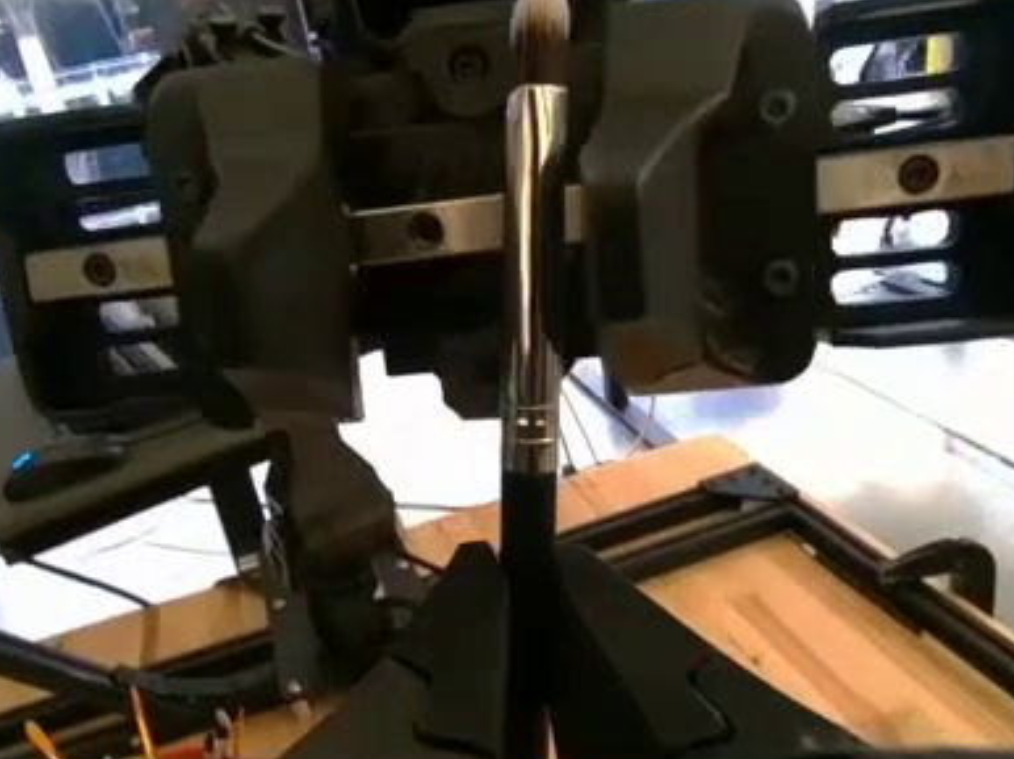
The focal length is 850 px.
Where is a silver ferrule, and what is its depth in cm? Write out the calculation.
Location: (534, 140)
Opposite edges: (529, 474), (537, 85)
Size in pixels = sqrt((537 - 529)^2 + (474 - 85)^2) = 389 px
True size: about 4.5 cm
Depth = focal length * true size / size in pixels = 850 * 4.5 / 389 = 9.8 cm
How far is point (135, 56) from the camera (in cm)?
325.5
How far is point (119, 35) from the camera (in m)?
3.21
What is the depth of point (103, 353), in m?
0.17
